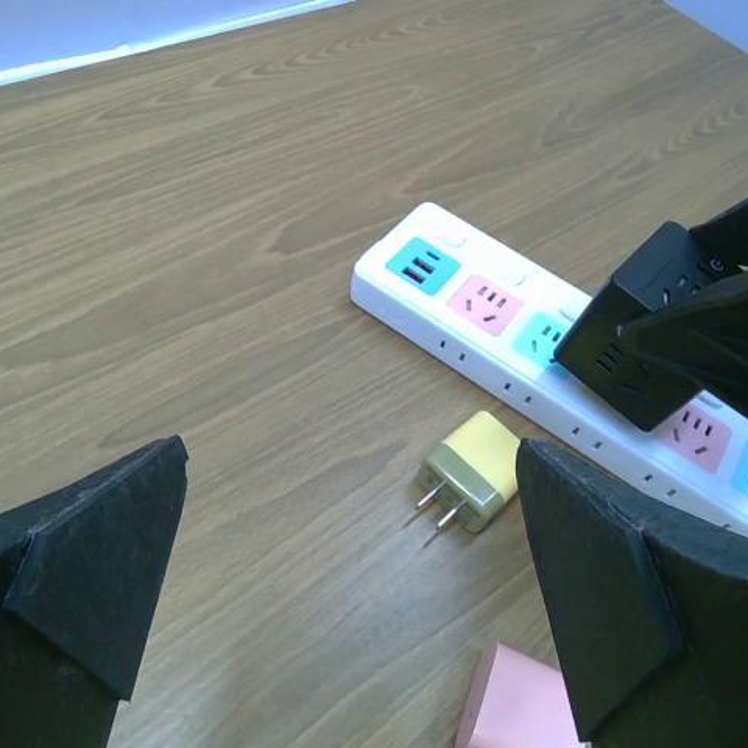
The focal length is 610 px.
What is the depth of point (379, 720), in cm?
24.6
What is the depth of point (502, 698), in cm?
23.1
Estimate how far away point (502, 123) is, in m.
0.48
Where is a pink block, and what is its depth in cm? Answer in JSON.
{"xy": [529, 711], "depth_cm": 23.0}
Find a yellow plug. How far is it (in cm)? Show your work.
Pixel: (472, 472)
Endpoints: (442, 506), (510, 433)
Apparent span = √((510 − 442)² + (506 − 433)²) = 100 px
Actual span ≈ 4.8 cm
Distance = focal length × actual span / apparent span = 610 × 4.8 / 100 = 29.3 cm
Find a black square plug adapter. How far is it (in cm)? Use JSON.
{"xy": [617, 359], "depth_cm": 27.3}
